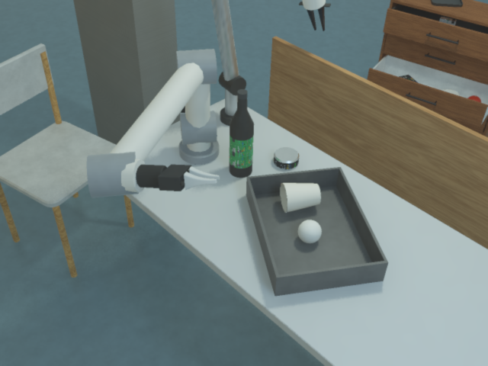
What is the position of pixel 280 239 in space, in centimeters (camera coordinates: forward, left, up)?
(163.3, -10.6, -16.3)

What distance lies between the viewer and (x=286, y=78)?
228.5cm

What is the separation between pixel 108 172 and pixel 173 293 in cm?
125.2

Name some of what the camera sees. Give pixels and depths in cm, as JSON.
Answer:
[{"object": "cup", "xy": [299, 196], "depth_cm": 166.8}, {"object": "bottle", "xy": [241, 139], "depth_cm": 174.0}]

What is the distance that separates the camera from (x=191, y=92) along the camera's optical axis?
1612 mm

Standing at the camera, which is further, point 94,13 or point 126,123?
point 126,123

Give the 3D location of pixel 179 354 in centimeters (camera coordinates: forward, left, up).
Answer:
(225.2, 25.6, -67.9)

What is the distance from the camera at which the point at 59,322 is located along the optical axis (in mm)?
2351

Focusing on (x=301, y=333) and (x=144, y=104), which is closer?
(x=301, y=333)

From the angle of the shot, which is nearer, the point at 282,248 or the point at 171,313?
the point at 282,248

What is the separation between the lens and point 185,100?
1586 millimetres

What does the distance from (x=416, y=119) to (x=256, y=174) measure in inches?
22.44

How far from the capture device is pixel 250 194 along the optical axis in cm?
169.4

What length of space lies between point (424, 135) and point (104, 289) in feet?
4.871

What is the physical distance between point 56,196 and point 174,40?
2.906 ft

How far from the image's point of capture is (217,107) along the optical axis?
2148 mm

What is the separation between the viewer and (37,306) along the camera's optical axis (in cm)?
240.9

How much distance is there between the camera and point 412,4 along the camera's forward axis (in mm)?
2990
